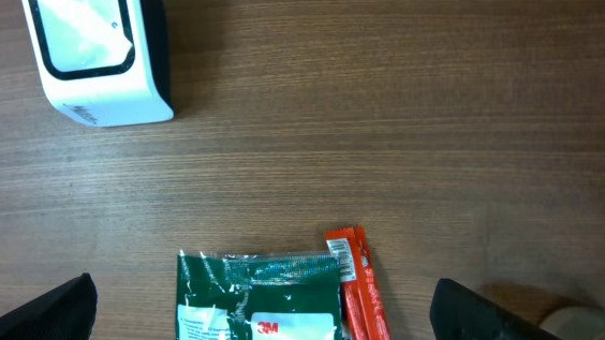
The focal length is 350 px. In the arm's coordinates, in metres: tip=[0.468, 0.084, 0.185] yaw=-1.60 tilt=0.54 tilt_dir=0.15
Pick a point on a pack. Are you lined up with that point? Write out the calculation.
Pack: pixel (259, 302)
Spot straight below the gripper: (290, 232)
Offset right in the picture ≈ -0.023 m
Offset up in the picture ≈ -0.050 m
Picture right, in the arm's axes = (cos(yaw), sin(yaw)) = (cos(-1.60), sin(-1.60)) = (-0.029, -1.000)
Picture up, in the arm's axes = (-sin(yaw), cos(yaw)) = (1.000, -0.029)
Move = offset right × picture right + offset up × picture up = -0.023 × (-0.029, -1.000) + (-0.050) × (1.000, -0.029) = (-0.049, 0.024) m
Target = tip + move = (0.468, 0.084) + (-0.049, 0.024) = (0.419, 0.108) m
Length of the move = √((-0.049)² + 0.024²) = 0.055 m
Lined up (within 0.02 m)? 0.055 ≥ 0.02, so no
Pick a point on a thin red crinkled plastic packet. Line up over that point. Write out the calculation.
Thin red crinkled plastic packet: pixel (347, 241)
Spot straight below the gripper: (290, 232)
Offset right in the picture ≈ 0.044 m
Offset up in the picture ≈ -0.005 m
Picture right, in the arm's axes = (cos(yaw), sin(yaw)) = (cos(-1.60), sin(-1.60)) = (-0.029, -1.000)
Picture up, in the arm's axes = (-sin(yaw), cos(yaw)) = (1.000, -0.029)
Move = offset right × picture right + offset up × picture up = 0.044 × (-0.029, -1.000) + (-0.005) × (1.000, -0.029) = (-0.006, -0.044) m
Target = tip + move = (0.468, 0.084) + (-0.006, -0.044) = (0.462, 0.040) m
Length of the move = √((-0.006)² + (-0.044)²) = 0.044 m
Lined up already (within 0.02 m)? 0.044 ≥ 0.02, so no
